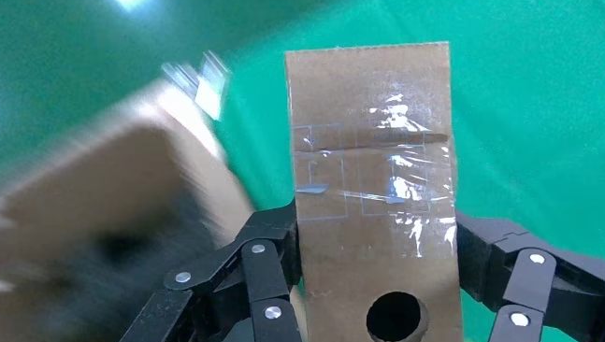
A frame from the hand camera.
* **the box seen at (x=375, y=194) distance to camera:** 0.128 m.
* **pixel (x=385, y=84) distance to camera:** 0.126 m.
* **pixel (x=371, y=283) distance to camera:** 0.129 m.
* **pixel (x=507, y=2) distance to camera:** 0.275 m.
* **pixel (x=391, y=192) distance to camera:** 0.127 m.
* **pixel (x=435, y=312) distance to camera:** 0.127 m.
